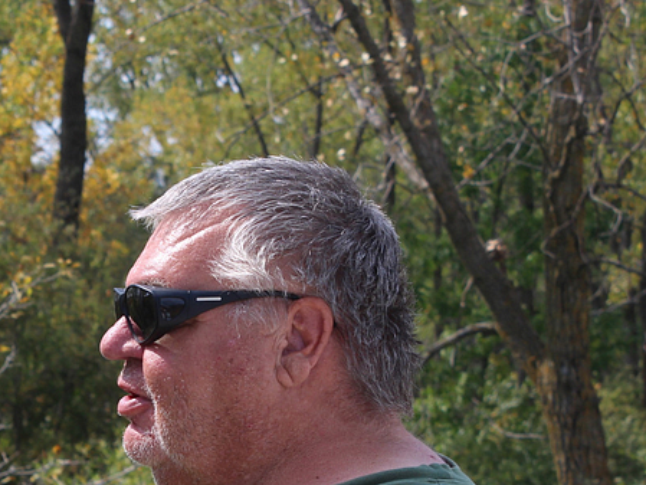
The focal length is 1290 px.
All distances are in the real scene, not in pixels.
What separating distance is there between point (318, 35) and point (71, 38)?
5.18 m

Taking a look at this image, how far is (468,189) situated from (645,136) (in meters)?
5.90

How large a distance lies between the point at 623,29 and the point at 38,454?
6941 millimetres

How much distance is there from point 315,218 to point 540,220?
42.7ft

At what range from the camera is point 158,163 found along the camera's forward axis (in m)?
27.5

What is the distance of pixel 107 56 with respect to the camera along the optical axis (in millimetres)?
24764

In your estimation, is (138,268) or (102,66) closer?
(138,268)

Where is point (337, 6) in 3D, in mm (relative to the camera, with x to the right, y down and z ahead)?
(92, -1803, 10223)

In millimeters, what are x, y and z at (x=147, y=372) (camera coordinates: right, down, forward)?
(-265, 196, 1946)

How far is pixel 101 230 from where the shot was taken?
1444 centimetres

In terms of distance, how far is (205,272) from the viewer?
1.91 m

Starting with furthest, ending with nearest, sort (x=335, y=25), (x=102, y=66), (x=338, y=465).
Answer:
(x=102, y=66), (x=335, y=25), (x=338, y=465)

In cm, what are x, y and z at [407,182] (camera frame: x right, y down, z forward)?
(63, -45, 1012)

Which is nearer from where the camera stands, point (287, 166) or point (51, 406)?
point (287, 166)

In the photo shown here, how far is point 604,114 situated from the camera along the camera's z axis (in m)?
11.0

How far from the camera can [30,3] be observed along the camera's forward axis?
22681 mm

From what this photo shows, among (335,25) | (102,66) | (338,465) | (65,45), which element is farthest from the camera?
(102,66)

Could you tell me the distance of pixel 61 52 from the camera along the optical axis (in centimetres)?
1552

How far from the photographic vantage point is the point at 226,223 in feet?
6.42

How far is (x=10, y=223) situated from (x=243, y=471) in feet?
31.5

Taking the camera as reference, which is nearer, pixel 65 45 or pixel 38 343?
pixel 38 343

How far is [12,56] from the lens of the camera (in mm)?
18200

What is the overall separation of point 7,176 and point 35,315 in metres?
8.92
